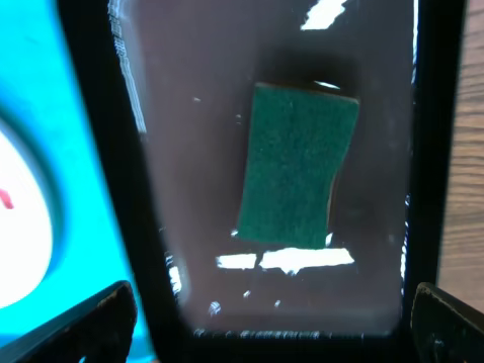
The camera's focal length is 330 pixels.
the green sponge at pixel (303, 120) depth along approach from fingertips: 4 in
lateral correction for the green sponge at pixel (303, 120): right
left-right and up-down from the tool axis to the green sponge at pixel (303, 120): 1 in to the right, 1 in up
